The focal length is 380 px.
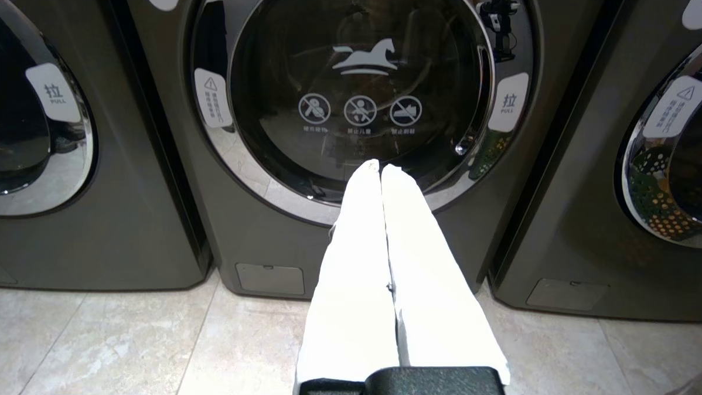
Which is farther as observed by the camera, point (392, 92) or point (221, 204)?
point (221, 204)

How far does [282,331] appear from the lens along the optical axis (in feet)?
3.112

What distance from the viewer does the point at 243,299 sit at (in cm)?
101.1

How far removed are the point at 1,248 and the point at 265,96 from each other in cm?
78.3

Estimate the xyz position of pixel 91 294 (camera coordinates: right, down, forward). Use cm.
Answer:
(-68.9, 25.7, 100.2)

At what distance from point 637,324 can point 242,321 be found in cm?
100.2

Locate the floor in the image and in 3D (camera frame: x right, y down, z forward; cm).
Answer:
(115,339), at (-57.4, 34.6, 92.0)

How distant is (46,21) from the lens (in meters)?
0.553

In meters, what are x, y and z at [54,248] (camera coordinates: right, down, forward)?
(-0.692, 0.120, 0.882)

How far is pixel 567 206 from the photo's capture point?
758 mm

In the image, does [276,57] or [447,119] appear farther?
[447,119]

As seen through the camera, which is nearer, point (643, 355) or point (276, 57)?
point (276, 57)

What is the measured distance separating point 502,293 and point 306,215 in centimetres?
56.0

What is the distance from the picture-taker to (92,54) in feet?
1.948

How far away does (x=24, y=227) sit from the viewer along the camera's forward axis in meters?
0.832

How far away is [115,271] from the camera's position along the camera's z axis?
942 millimetres

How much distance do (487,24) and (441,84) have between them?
0.104 metres

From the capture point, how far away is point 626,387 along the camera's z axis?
34.03 inches
